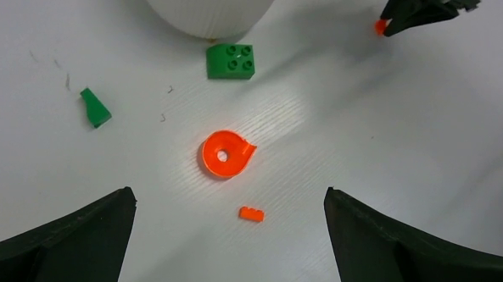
Question: With pixel x growing to the right, is the x of the green wedge minus the x of the tiny orange-red brick at 252,214 negative or positive?
Answer: negative

Question: If the green wedge is pushed straight away from the tiny orange-red brick at 252,214, which way does the green wedge slide in the image, left or right?
Answer: left

Question: Plotting raw top-origin pixel (x, y) centers on a standard y-up chart, which point sits nearer the chart's top, the green wedge or the tiny orange-red brick at 252,214?
Answer: the tiny orange-red brick

